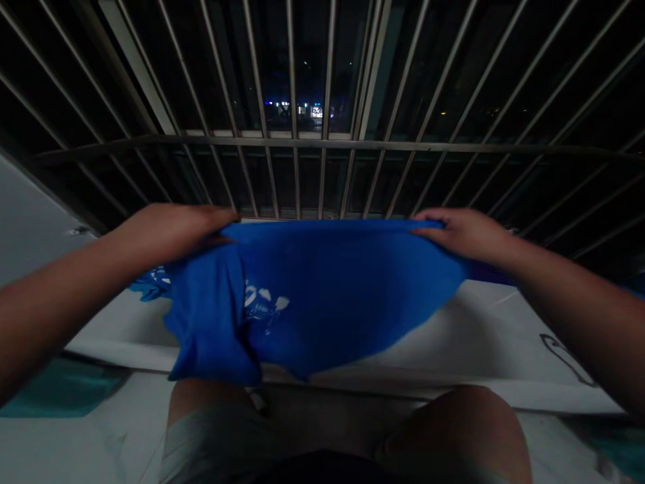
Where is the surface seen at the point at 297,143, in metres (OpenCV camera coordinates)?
(-0.084, -0.438, 0.677)

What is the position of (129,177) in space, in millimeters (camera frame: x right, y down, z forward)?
(-615, -271, 625)

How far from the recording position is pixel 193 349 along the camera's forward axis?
0.360 m

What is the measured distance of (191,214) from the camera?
23.3 cm

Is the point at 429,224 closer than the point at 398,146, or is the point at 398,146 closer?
the point at 429,224

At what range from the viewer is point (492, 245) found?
0.263 meters

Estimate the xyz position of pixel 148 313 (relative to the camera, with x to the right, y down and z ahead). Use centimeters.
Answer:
(-52.3, 28.4, 61.3)

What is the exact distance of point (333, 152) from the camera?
738 millimetres

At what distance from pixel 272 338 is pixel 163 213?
0.377 meters

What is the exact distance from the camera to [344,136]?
0.710m

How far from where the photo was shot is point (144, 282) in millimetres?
591

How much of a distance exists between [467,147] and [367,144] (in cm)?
31.4

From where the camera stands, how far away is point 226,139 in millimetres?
677

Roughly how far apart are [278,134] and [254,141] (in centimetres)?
10.1

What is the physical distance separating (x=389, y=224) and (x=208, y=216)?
24.7 centimetres

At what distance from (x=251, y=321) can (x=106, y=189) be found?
645 millimetres

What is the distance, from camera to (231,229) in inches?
11.20

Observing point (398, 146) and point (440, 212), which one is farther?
point (398, 146)

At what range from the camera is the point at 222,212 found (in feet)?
0.834

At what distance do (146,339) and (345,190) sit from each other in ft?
3.337
